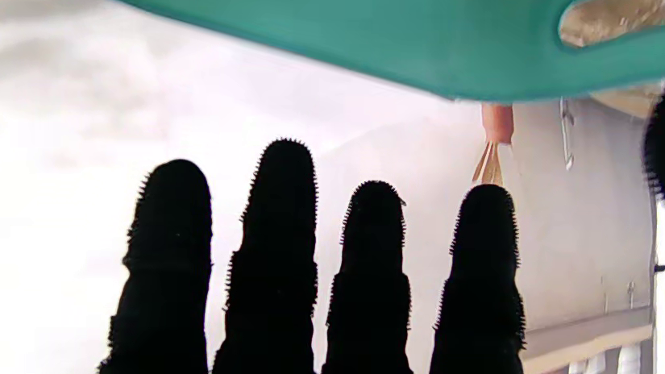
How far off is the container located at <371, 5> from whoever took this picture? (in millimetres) Looks like 215 mm.
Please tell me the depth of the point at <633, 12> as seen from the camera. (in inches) Its depth is about 16.7 in.
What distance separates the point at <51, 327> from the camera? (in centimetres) 35.9 cm, roughly.
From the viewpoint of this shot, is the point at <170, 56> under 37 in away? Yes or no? Yes
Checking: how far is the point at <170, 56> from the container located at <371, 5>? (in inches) Straight line: 10.1 in.
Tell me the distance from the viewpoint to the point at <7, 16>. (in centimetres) I'd say 34.1 cm.
